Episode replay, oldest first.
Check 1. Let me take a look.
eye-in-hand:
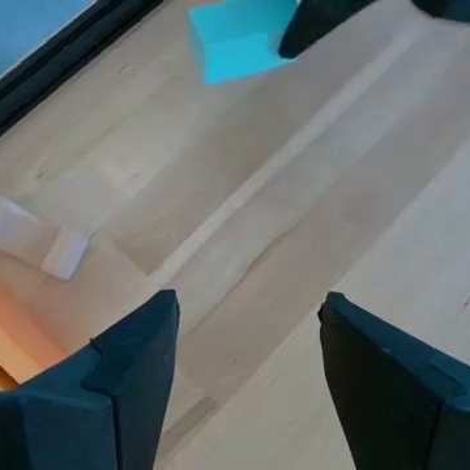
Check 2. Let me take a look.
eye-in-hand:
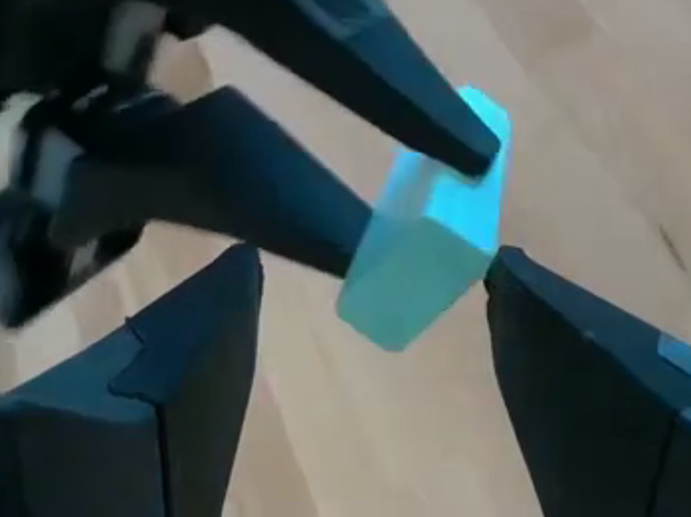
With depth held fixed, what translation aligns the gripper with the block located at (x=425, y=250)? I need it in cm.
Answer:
right by 1.0 and up by 0.2
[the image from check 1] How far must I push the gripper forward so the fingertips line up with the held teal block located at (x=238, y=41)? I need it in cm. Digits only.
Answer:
16.4
